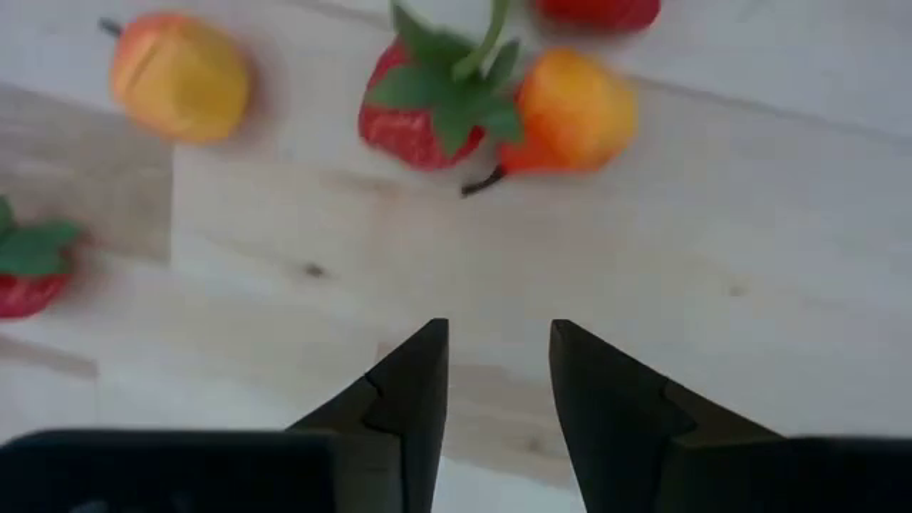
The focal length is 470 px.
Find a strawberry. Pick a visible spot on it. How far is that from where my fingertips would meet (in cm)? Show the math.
Where the fingertips would meet: at (502, 336), depth ~ 10.9 cm
Strawberry: at (435, 104), depth ~ 10.1 cm
Ahead = object depth - fingertip depth = 10.1 - 10.9 = -0.8 cm
Right of the fingertips ~ -1.5 cm
Down from the fingertips ~ -5.2 cm
Distance = sqrt(ahead**2 + right**2 + down**2) = sqrt((-0.8)**2 + (-1.5)**2 + (-5.2)**2) = 5.5 cm
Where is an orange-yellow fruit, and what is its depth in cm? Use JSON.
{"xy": [178, 66], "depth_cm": 10.9}
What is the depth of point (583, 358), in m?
0.083
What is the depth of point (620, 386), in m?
0.071
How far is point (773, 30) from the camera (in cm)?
11.5
